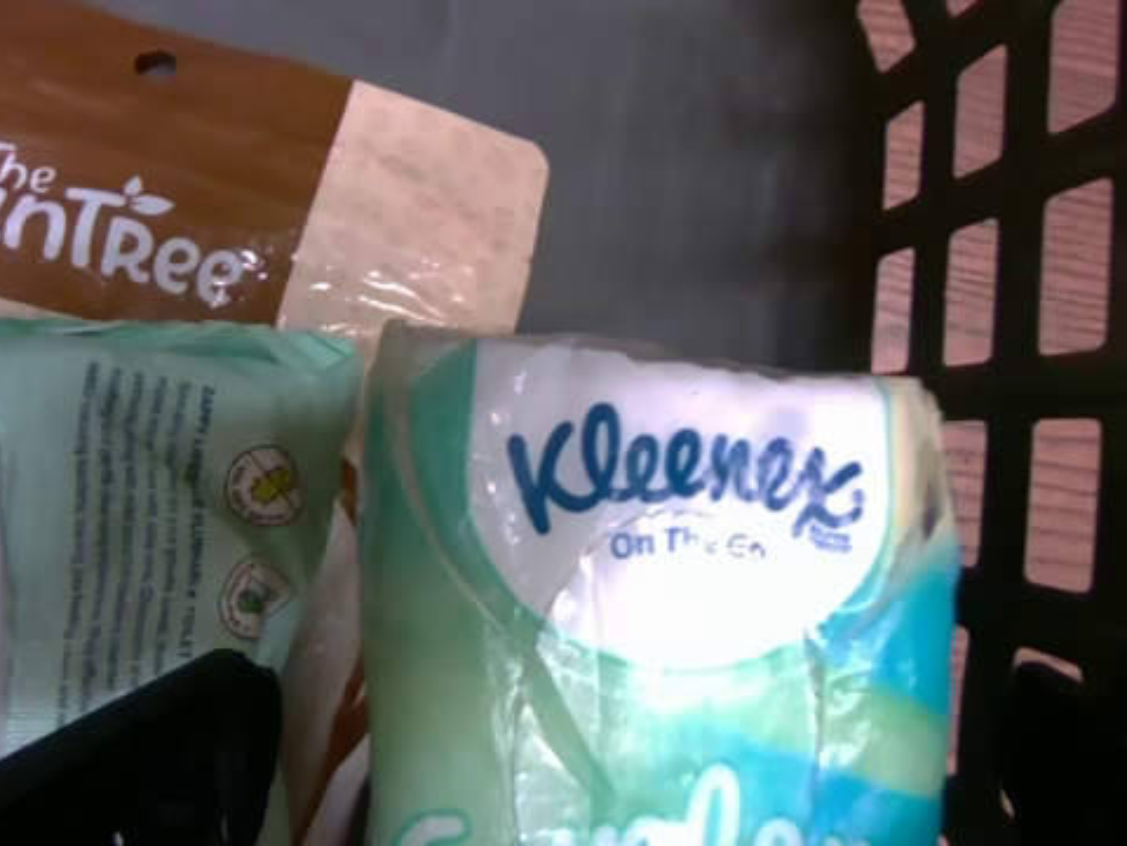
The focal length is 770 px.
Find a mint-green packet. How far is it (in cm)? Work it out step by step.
Pixel: (660, 553)
Edge pixels: (362, 586), (954, 586)
Apparent size = 954 - 362 = 592 px
Real size ~ 5.1 cm
Distance from the camera = focal length * real size / apparent size = 770 * 5.1 / 592 = 6.6 cm
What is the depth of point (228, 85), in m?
0.150
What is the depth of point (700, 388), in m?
0.064
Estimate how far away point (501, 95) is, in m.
0.171
